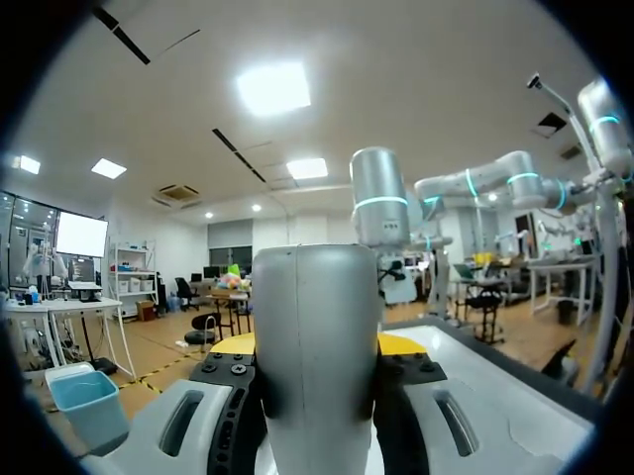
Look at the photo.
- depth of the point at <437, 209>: 2 feet
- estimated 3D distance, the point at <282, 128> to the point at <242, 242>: 12 feet
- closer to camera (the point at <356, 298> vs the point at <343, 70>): the point at <356, 298>
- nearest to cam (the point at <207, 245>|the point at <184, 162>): the point at <184, 162>
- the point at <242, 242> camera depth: 17 feet
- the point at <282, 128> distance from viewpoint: 7 feet
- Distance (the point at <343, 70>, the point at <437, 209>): 5 feet
